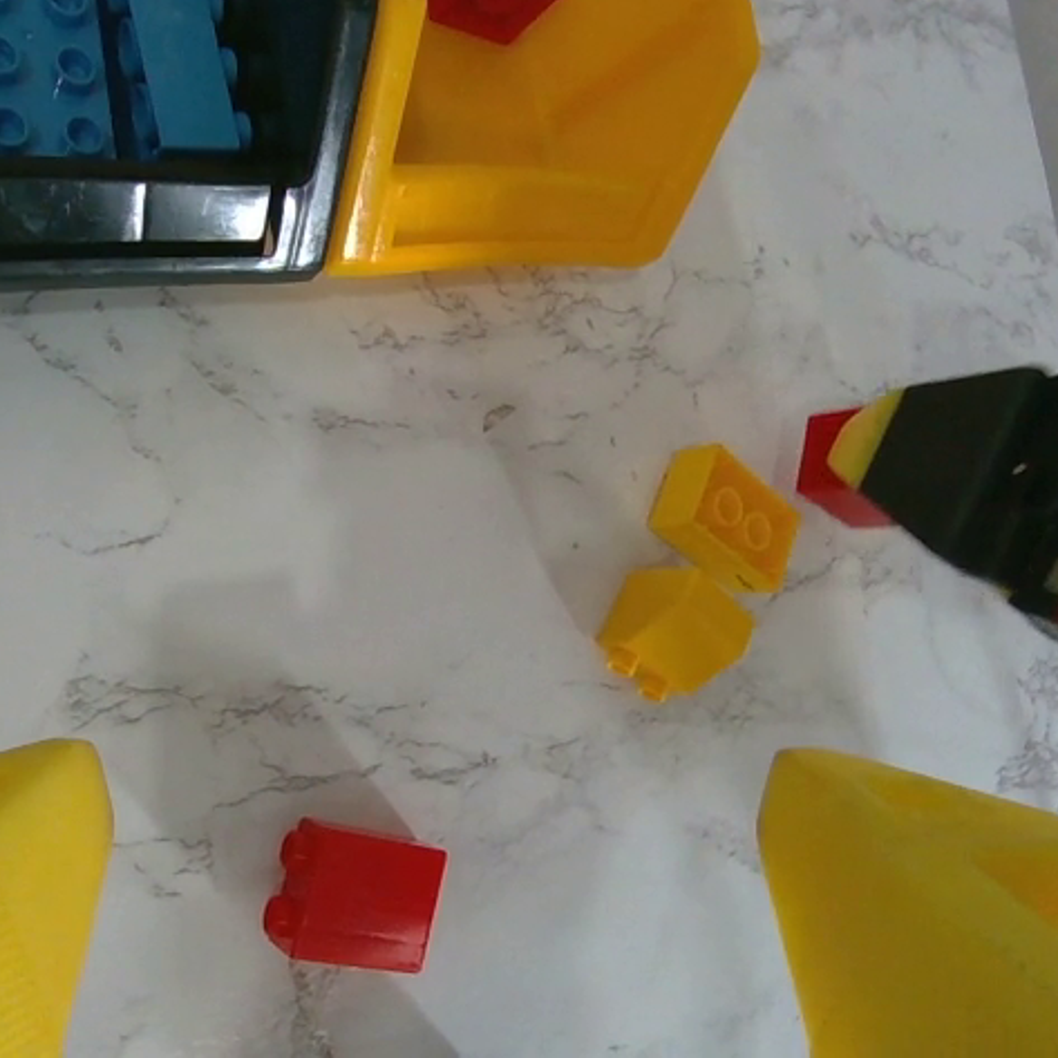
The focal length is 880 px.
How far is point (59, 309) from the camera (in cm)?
21.4
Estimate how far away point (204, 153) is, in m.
0.202
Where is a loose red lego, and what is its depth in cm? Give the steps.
Pixel: (359, 898)
Edges: (281, 885), (434, 916)
Size in pixels = sqrt((434 - 281)^2 + (916 - 885)^2) = 156 px
Physical size ≈ 4.2 cm
Depth = focal length * physical size / size in pixels = 880 * 4.2 / 156 = 23.7 cm
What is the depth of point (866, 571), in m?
0.367
